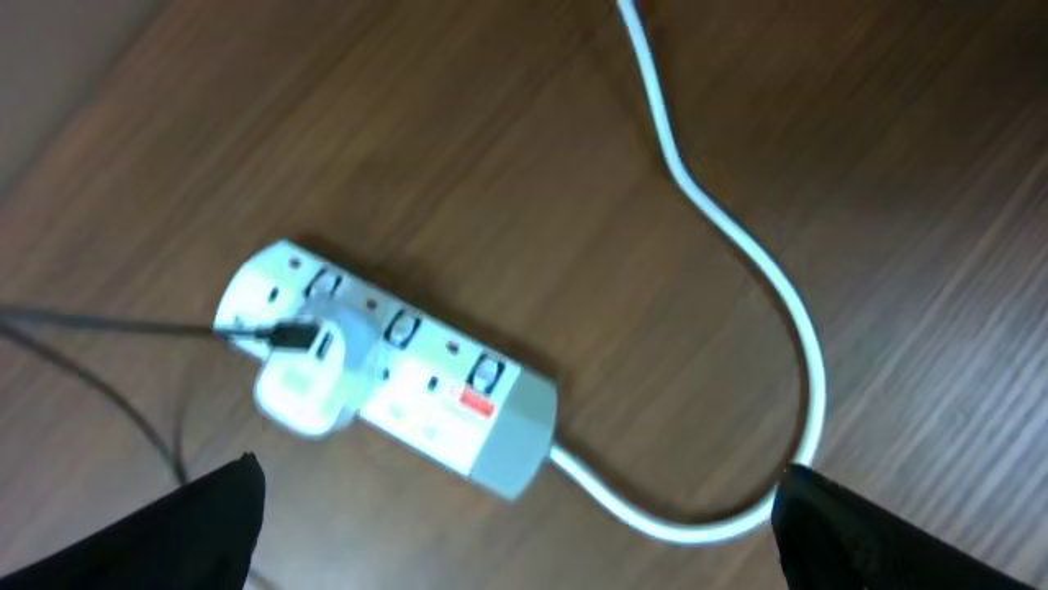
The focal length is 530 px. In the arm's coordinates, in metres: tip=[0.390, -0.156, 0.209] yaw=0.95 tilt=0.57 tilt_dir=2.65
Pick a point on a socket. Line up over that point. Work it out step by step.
Socket: at (393, 369)
Spot straight below the gripper: (549, 406)
Offset right in the picture ~ -0.086 m
Offset up in the picture ~ 0.019 m
Picture right, in the arm's axes = (cos(yaw), sin(yaw)) = (cos(0.95), sin(0.95)) = (0.582, 0.813)
Picture up, in the arm's axes = (-sin(yaw), cos(yaw)) = (-0.813, 0.582)
Move = offset right * picture right + offset up * picture up = -0.086 * (0.582, 0.813) + 0.019 * (-0.813, 0.582) = (-0.065, -0.059) m
Goal = tip + move = (0.390, -0.156) + (-0.065, -0.059) = (0.325, -0.215) m
Length of the move = sqrt((-0.065)**2 + (-0.059)**2) = 0.088 m
Lined up before moving (within 0.02 m)? 0.088 >= 0.02, so no
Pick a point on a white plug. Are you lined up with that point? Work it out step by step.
White plug: at (303, 394)
Spot straight below the gripper: (549, 406)
Offset right in the picture ~ -0.123 m
Offset up in the picture ~ 0.007 m
Picture right, in the arm's axes = (cos(yaw), sin(yaw)) = (cos(0.95), sin(0.95)) = (0.582, 0.813)
Picture up, in the arm's axes = (-sin(yaw), cos(yaw)) = (-0.813, 0.582)
Move = offset right * picture right + offset up * picture up = -0.123 * (0.582, 0.813) + 0.007 * (-0.813, 0.582) = (-0.077, -0.096) m
Goal = tip + move = (0.390, -0.156) + (-0.077, -0.096) = (0.313, -0.252) m
Length of the move = sqrt((-0.077)**2 + (-0.096)**2) = 0.123 m
Lined up (within 0.02 m)? 0.123 >= 0.02, so no
